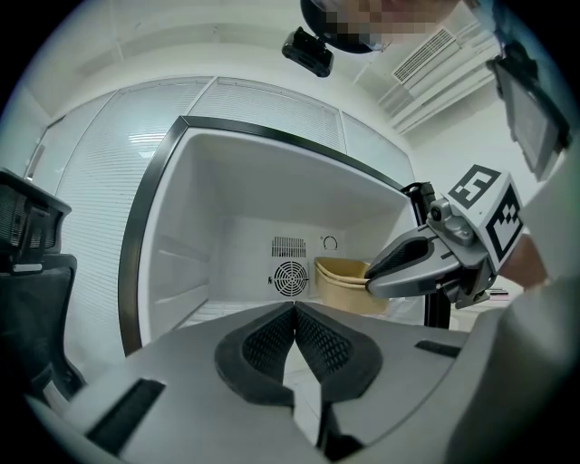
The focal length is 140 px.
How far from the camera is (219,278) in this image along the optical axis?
0.852 feet

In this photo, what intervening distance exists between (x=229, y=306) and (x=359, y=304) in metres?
0.231

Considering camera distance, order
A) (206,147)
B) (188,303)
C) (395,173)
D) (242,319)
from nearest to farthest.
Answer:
1. (242,319)
2. (206,147)
3. (188,303)
4. (395,173)

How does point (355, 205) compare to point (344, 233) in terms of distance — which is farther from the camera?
point (344, 233)

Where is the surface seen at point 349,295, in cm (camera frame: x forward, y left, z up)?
(16.2, -7.6, -8.1)

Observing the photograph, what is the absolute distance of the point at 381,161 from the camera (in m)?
1.046

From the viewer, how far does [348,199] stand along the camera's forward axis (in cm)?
24.5

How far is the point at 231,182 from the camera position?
17.6 centimetres

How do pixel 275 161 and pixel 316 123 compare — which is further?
pixel 316 123

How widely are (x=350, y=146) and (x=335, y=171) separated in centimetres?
103.7

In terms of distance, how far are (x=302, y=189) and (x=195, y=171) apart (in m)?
0.151

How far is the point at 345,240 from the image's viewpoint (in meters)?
0.383

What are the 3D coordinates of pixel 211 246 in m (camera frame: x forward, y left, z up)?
(0.239, 0.150, -0.023)

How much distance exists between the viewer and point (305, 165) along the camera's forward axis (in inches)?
6.34

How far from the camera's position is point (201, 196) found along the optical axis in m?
0.158

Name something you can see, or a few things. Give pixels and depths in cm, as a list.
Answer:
- container [341, 283]: 16.5 cm
- fan vent [291, 277]: 31.4 cm

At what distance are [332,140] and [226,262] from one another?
1.050m

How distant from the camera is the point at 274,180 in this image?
18.5 centimetres
